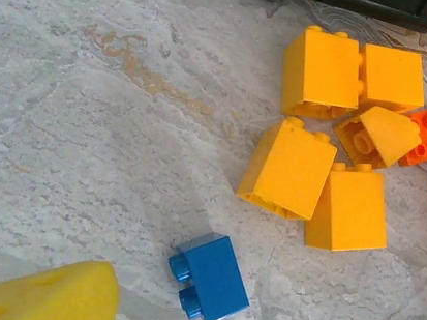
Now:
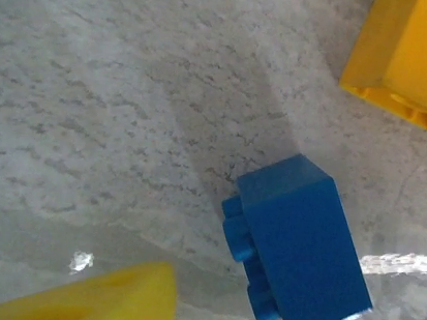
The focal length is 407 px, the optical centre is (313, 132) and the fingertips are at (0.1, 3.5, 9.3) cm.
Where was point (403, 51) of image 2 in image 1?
[263, 176]
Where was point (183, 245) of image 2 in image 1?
[141, 287]
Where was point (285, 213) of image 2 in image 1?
[206, 254]
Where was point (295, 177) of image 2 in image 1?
[210, 239]
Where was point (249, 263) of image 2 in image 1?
[186, 282]
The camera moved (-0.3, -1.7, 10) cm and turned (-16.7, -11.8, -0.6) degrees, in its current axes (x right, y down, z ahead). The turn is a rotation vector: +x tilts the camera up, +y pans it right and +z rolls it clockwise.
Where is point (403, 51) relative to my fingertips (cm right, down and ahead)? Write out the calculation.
In image 1: (263, 176)
Lens distortion: small
With the camera's turn undone = (263, 176) rotated by (16.7, 11.8, 0.6) degrees = (348, 56)
Shift in x = 348 − 403 = -55 px
Pixels from centre = 348 − 313 = 35 px
Depth = (focal length × move right − pixels from centre × move ahead) / shift = (407 × (-0.3) − 35 × 10) / (-55) = (-122.1 − 350) / (-55) = -472.1 / (-55) = 8.6 cm
Right of the camera = (x − centre x) × depth / focal length = (403 − 313) × 8.6 / 407 = 1.9 cm
Down from the camera = (y − centre y) × depth / focal length = (51 − 132) × 8.6 / 407 = -1.7 cm
Offset = (right, down, depth) − fingertips = (1.9, -1.7, 8.6) − (0.1, 3.5, 9.3) = (1.8, -5.2, -0.7) cm
Would the fingertips close on that exact spot? no
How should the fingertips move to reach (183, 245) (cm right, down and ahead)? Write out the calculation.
In image 1: (141, 287)
Lens distortion: small
With the camera's turn undone = (141, 287) rotated by (16.7, 11.8, 0.6) degrees = (240, 155)
Shift in y = 155 − 245 = -90 px
Pixels from centre = 155 − 132 = 23 px
Depth = (focal length × move down − pixels from centre × move ahead) / shift = (407 × (-1.7) − 23 × 10) / (-90) = (-691.9 − 230) / (-90) = -921.9 / (-90) = 10.2 cm
Right of the camera = (x − centre x) × depth / focal length = (183 − 313) × 10.2 / 407 = -3.3 cm
Down from the camera = (y − centre y) × depth / focal length = (245 − 132) × 10.2 / 407 = 2.8 cm
Offset = (right, down, depth) − fingertips = (-3.3, 2.8, 10.2) − (0.1, 3.5, 9.3) = (-3.4, -0.7, 0.9) cm
Would the fingertips close on that exact spot? maybe
